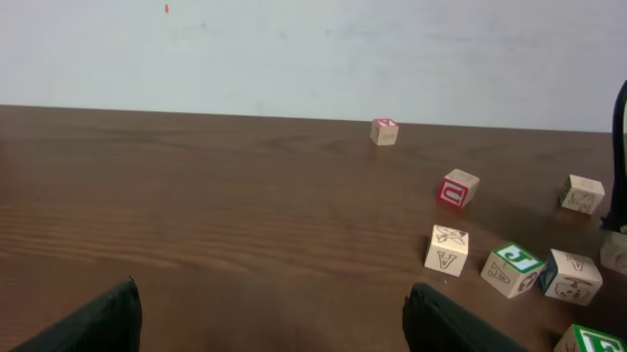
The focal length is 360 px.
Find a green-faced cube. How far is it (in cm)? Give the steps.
Position in the image: (511, 268)
Endpoints: (490, 255), (532, 284)
Span in the image = √((532 - 490)² + (284 - 255)²) = 51 px
Actual span ≈ 4.1 cm
Depth = focal length × actual span / span in the image = 360 × 4.1 / 51 = 28.9 cm
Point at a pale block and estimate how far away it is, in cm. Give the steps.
Position in the image: (447, 251)
Endpoints: (442, 272), (453, 229)
Span in the image = √((453 - 442)² + (272 - 229)²) = 44 px
Actual span ≈ 4.0 cm
Depth = focal length × actual span / span in the image = 360 × 4.0 / 44 = 32.7 cm
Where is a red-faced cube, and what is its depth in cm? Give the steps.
Position in the image: (460, 183)
Endpoints: (452, 204), (464, 172)
Span in the image = √((464 - 452)² + (204 - 172)²) = 34 px
Actual span ≈ 3.8 cm
Depth = focal length × actual span / span in the image = 360 × 3.8 / 34 = 40.2 cm
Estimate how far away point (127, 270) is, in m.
0.318
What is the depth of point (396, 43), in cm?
53.3
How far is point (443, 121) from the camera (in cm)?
59.1
